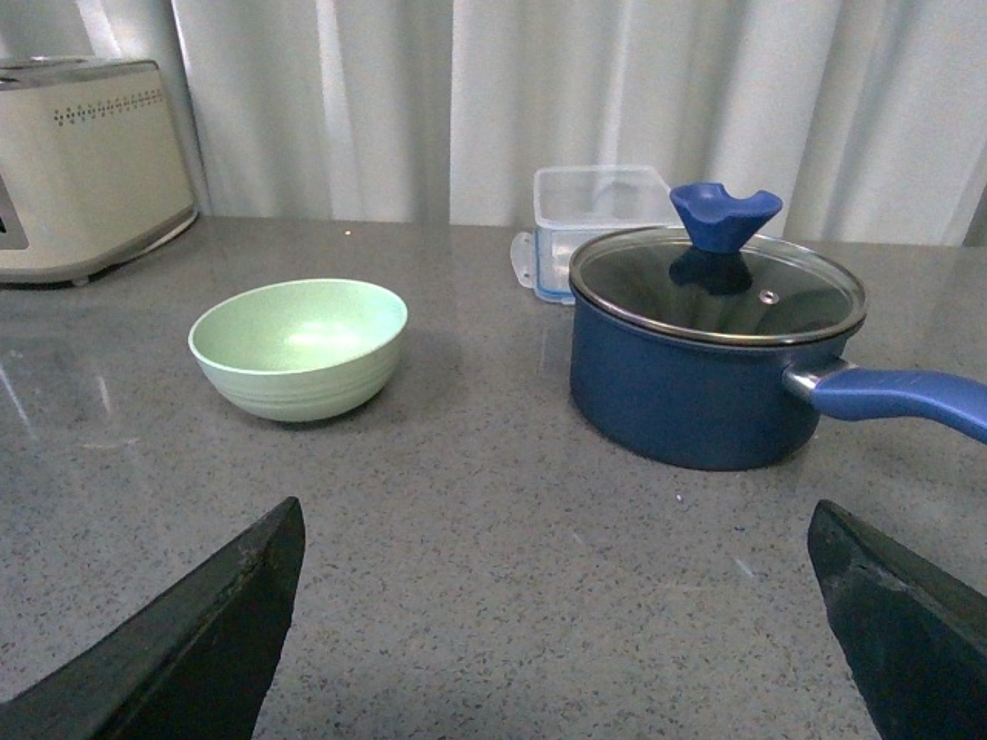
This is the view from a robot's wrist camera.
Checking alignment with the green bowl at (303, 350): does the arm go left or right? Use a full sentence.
To center on the green bowl at (303, 350), the arm must translate left.
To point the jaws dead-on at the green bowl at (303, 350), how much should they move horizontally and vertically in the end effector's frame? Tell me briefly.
Move 0.143m to the left and 0.130m down.
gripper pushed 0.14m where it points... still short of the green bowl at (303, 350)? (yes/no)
yes
